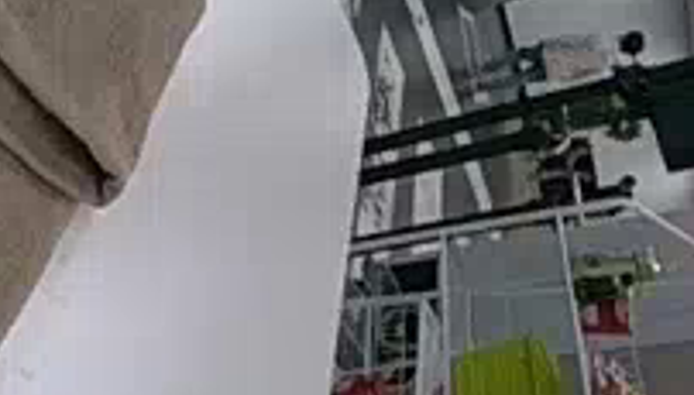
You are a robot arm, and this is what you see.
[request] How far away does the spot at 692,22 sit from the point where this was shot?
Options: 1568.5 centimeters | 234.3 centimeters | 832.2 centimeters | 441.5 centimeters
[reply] 832.2 centimeters
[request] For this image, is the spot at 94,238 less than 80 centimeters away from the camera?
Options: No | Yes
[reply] Yes
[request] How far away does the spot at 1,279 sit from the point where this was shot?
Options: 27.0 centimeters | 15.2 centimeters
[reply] 27.0 centimeters
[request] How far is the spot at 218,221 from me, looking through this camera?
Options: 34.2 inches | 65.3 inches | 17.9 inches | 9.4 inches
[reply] 17.9 inches
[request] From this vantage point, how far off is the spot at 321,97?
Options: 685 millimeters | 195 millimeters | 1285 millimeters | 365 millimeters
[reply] 685 millimeters
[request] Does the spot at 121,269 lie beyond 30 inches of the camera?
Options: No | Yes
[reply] No
